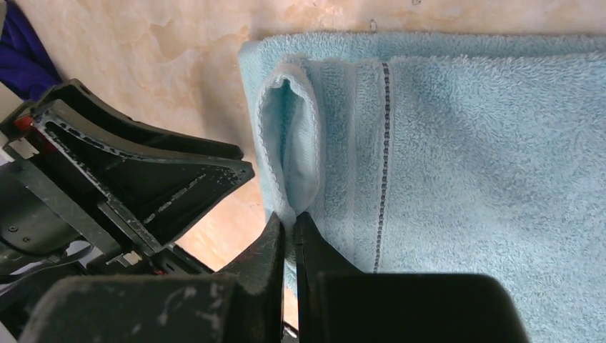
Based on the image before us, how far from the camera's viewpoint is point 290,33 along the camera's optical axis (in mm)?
184

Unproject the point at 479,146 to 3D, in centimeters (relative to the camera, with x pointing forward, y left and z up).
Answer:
(14.7, -8.4, 1.3)

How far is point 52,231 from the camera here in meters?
0.17

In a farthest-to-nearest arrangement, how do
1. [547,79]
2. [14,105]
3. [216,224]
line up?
[216,224], [14,105], [547,79]

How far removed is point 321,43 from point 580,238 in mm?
161

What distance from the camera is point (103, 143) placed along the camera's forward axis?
155 millimetres

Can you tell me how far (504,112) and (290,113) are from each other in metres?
0.09

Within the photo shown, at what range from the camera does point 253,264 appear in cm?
8.3

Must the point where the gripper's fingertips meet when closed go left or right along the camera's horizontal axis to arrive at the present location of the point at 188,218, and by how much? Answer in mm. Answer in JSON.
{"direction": "left", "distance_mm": 72}

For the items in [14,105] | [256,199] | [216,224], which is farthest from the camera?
[216,224]

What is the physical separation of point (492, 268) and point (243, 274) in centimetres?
15.6

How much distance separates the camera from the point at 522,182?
145 millimetres

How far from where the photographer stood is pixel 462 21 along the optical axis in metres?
0.14

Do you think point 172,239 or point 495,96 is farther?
point 172,239

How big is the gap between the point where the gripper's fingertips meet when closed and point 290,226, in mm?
28

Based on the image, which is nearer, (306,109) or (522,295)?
(306,109)

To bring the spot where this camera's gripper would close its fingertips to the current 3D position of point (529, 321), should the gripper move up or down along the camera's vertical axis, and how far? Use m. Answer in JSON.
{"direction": "down", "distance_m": 0.062}

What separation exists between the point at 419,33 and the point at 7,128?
0.20 metres

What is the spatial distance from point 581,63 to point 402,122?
0.07 meters

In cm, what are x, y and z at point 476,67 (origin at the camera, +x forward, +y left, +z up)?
(13.4, -7.6, 4.6)

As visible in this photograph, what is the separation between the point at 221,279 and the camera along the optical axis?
0.03 metres

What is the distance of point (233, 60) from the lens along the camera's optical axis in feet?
0.71

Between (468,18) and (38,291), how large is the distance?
0.43 metres

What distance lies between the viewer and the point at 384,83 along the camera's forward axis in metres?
0.15

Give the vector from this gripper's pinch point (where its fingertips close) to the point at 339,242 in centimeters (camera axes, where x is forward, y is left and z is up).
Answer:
(4.0, -2.6, -2.2)

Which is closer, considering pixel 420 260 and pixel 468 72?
pixel 468 72

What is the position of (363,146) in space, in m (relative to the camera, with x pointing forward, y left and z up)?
(0.163, -0.032, 0.014)
